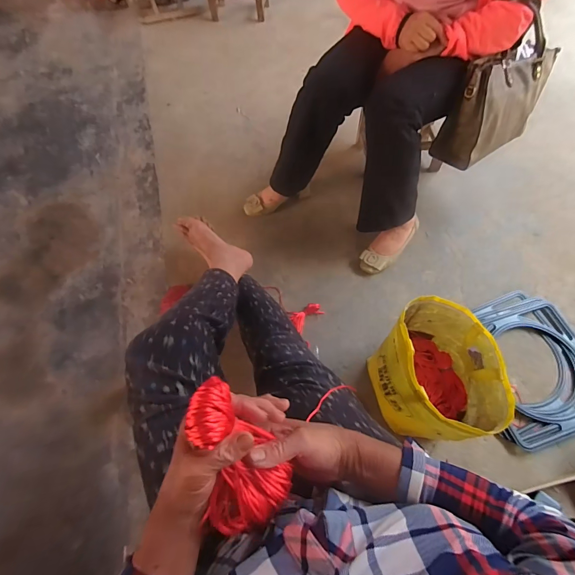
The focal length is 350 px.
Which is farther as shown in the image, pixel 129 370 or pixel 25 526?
pixel 25 526

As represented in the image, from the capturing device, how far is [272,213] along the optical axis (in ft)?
3.828

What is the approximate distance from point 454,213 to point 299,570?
3.703 ft

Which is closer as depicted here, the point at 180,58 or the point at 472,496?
the point at 472,496

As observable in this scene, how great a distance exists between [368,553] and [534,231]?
1.122 metres

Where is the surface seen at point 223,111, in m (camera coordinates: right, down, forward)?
(-0.263, -0.731, 1.451)

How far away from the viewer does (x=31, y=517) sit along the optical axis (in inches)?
32.43

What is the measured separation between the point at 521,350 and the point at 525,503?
691 mm

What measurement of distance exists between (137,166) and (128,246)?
1.190 feet

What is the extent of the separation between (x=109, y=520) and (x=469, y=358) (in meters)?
0.900

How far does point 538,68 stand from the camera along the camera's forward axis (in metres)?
0.834

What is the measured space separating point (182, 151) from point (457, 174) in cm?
102.8

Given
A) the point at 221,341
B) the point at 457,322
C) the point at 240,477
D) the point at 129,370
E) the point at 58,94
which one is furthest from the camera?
the point at 58,94

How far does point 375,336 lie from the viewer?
3.119ft

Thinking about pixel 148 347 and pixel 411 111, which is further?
pixel 411 111

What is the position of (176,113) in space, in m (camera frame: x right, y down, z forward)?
(-0.463, -0.730, 1.473)

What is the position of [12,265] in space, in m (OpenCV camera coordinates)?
(-0.886, -0.070, 1.160)

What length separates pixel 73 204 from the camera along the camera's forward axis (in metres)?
1.305

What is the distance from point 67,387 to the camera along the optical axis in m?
0.976

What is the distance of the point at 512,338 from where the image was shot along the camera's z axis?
0.936 m

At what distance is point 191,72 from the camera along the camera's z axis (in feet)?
5.280

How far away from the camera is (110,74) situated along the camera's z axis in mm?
1641

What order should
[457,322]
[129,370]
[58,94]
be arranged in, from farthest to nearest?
[58,94], [457,322], [129,370]
